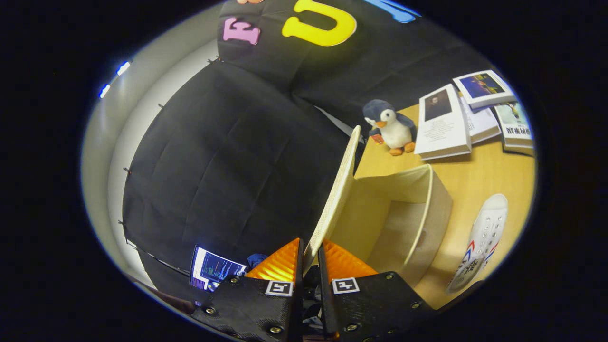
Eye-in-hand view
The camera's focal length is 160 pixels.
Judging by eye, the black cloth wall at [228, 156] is 32.6 inches from the camera.
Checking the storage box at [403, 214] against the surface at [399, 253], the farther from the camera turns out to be the storage box at [403, 214].
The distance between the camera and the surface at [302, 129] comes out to 38.2 inches.
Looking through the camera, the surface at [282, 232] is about 37.1 inches away.
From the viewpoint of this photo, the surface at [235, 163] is 33.3 inches away.
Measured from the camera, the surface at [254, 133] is 34.6 inches away.
